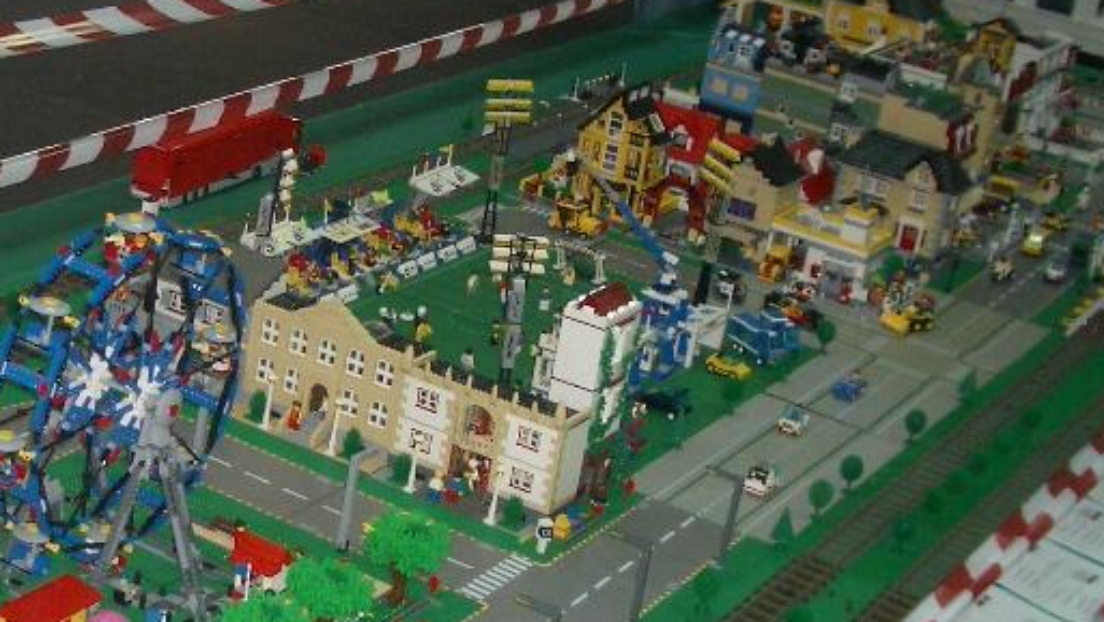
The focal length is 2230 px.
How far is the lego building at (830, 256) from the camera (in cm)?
414.1
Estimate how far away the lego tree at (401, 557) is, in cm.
283.6
